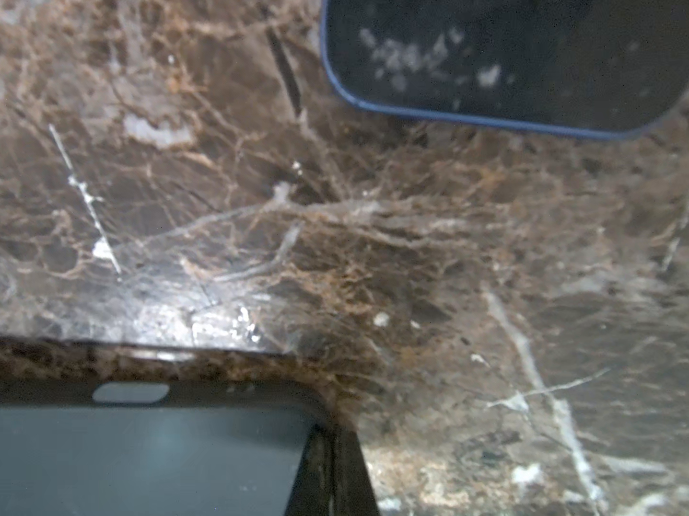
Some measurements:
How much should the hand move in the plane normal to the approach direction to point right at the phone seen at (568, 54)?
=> It's 1.8 inches right and 3.6 inches up.
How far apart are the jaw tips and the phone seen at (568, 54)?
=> My estimate: 4.1 inches.
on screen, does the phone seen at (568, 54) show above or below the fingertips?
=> In the image, the phone seen at (568, 54) is above the fingertips.
